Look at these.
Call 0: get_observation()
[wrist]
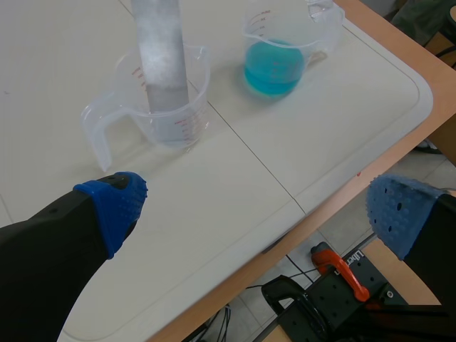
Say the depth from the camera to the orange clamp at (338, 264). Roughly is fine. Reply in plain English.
From the look of it, the orange clamp at (338, 264) is 19 in from the camera.
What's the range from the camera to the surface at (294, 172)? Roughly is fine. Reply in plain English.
The depth of the surface at (294, 172) is 13 in.
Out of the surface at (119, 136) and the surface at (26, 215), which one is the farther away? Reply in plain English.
Seen from the camera, of the surface at (119, 136) and the surface at (26, 215) the further one is the surface at (119, 136).
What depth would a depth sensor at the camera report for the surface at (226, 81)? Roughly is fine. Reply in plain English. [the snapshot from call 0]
The image puts the surface at (226, 81) at a depth of 15 in.
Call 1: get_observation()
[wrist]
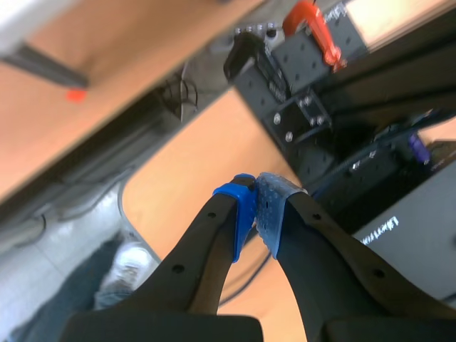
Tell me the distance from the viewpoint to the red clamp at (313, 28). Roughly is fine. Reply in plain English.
The depth at the red clamp at (313, 28) is 15 in.
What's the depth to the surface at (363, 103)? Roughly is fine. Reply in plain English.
The z-distance from the camera to the surface at (363, 103) is 11 in.
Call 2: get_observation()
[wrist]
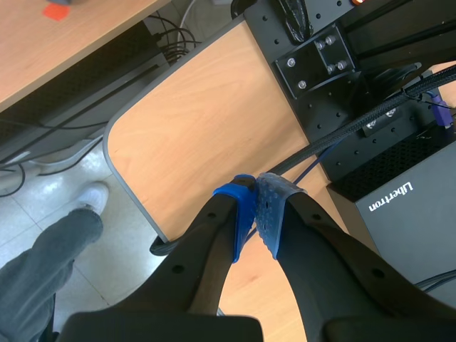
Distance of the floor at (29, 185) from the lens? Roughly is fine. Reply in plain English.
Seen from the camera, the floor at (29, 185) lies at a depth of 39 in.
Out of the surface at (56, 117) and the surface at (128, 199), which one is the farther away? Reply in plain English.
Between the surface at (128, 199) and the surface at (56, 117), the one that lies farther from the camera is the surface at (128, 199).
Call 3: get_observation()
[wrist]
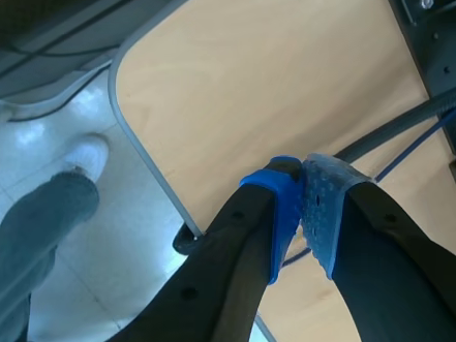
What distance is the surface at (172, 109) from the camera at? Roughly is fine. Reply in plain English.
Looking through the camera, the surface at (172, 109) is about 13 in away.
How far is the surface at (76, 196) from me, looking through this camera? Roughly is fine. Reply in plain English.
Looking through the camera, the surface at (76, 196) is about 38 in away.
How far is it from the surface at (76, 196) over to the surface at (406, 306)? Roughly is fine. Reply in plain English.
The Euclidean distance from the surface at (76, 196) to the surface at (406, 306) measures 38 in.
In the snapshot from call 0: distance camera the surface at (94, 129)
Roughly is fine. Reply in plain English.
From the lens, the surface at (94, 129) is about 11 in away.
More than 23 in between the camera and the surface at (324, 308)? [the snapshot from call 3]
Nope
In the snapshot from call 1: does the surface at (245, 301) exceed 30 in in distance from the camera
Nope
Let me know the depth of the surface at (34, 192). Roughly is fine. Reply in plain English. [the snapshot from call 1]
From the look of it, the surface at (34, 192) is 21 in from the camera.
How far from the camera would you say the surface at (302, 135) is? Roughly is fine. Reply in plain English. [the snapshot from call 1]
The camera sees the surface at (302, 135) at a depth of 15 in.
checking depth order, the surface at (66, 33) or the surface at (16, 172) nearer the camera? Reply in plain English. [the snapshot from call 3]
In the comparison between the surface at (66, 33) and the surface at (16, 172), the closer to the camera is the surface at (66, 33).
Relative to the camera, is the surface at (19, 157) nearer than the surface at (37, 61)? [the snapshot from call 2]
Nope
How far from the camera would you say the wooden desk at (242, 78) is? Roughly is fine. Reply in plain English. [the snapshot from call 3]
Looking through the camera, the wooden desk at (242, 78) is about 13 in away.
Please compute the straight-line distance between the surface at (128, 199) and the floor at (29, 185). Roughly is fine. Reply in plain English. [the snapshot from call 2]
In the real scene, the surface at (128, 199) and the floor at (29, 185) are separated by 14 in, point to point.
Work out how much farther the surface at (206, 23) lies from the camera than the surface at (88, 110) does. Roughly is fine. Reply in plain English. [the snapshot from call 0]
How much farther the surface at (206, 23) is than the surface at (88, 110) from the camera: 7 in.
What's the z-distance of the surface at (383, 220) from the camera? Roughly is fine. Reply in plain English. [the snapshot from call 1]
Seen from the camera, the surface at (383, 220) lies at a depth of 14 in.
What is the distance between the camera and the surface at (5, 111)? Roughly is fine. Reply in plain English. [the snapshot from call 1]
The surface at (5, 111) sits 15 in from the camera.
